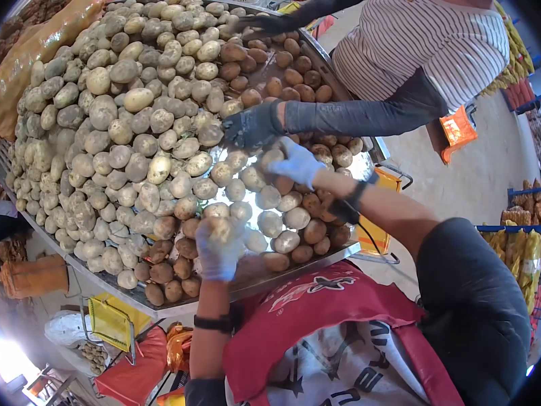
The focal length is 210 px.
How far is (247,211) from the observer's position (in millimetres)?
477

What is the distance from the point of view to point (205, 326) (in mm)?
305

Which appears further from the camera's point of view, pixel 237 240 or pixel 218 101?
pixel 218 101

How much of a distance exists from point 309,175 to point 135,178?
37.4 centimetres

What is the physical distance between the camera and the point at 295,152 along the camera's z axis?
0.400 metres

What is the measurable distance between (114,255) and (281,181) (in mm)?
466

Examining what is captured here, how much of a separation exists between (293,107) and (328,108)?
66 mm

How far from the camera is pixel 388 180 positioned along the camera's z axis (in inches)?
25.15

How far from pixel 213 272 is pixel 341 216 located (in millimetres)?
288

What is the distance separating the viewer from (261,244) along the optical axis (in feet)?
1.578

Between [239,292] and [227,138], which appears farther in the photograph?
[239,292]

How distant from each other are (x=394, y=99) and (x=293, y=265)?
0.432 metres

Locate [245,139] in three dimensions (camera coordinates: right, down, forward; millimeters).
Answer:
(-52, -132, 420)

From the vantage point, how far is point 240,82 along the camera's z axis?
485mm

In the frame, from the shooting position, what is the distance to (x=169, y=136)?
0.417m

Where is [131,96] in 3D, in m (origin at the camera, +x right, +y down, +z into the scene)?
(-0.315, -0.246, 0.349)

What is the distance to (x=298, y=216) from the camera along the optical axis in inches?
19.01

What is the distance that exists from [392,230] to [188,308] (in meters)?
0.464

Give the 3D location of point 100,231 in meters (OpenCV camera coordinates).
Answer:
(-0.437, 0.074, 0.398)

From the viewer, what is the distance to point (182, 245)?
43.1 cm
